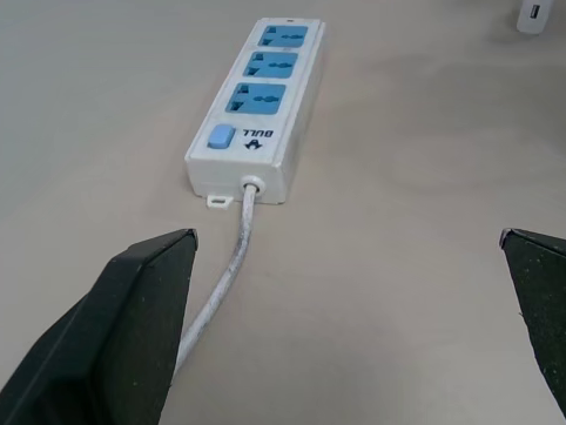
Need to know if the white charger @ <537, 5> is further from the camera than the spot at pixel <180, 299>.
Yes
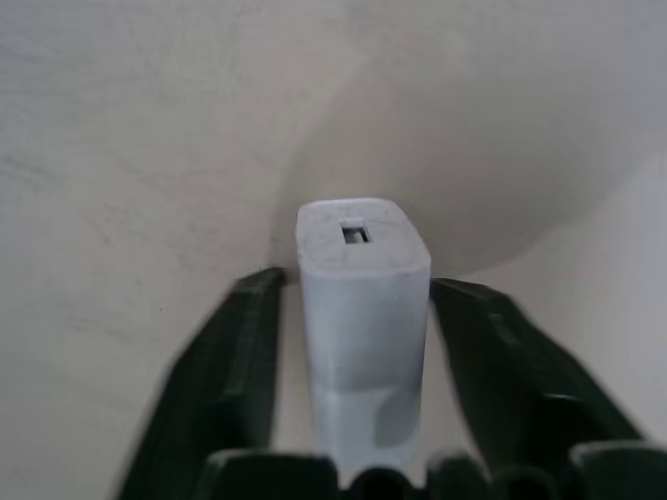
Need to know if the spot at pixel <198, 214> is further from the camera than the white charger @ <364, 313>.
Yes
